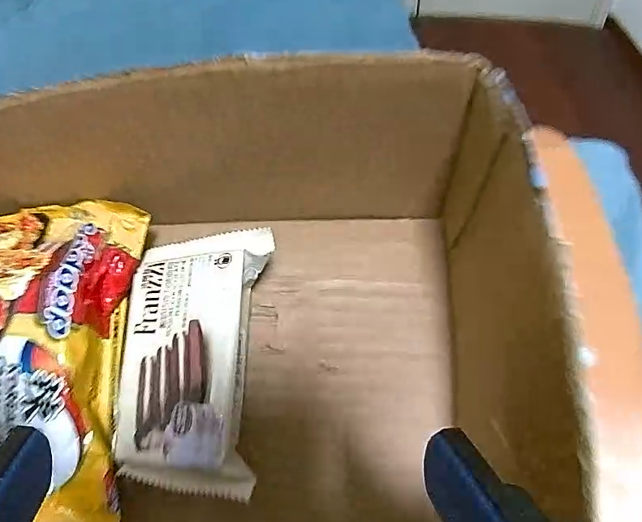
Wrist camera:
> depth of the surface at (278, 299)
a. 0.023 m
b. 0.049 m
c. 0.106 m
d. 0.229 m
d
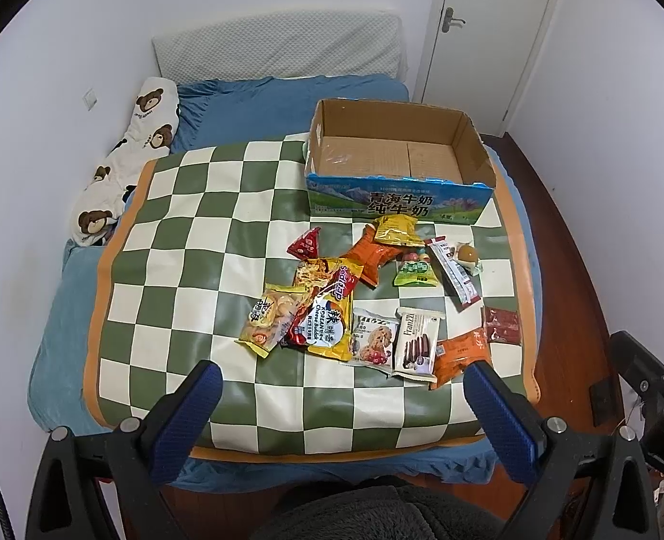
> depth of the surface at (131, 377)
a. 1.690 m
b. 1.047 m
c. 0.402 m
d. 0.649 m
c
